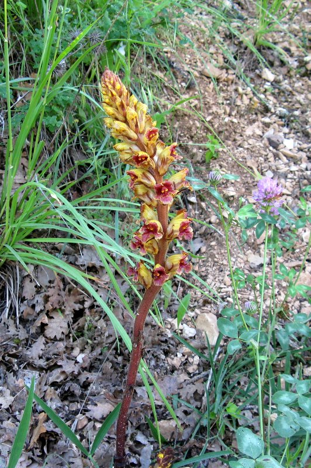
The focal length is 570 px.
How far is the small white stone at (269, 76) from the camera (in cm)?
112.2
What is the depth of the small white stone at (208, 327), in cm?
74.8
